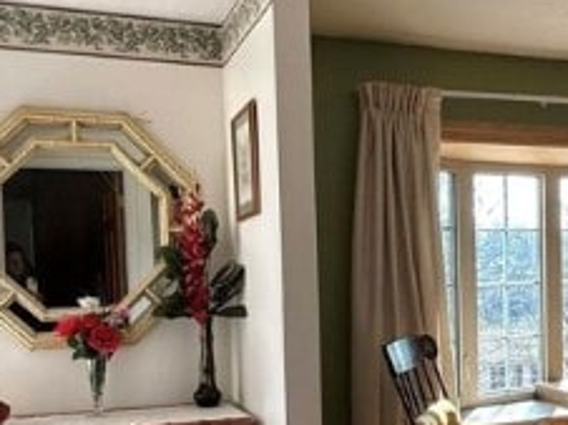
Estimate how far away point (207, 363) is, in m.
3.18
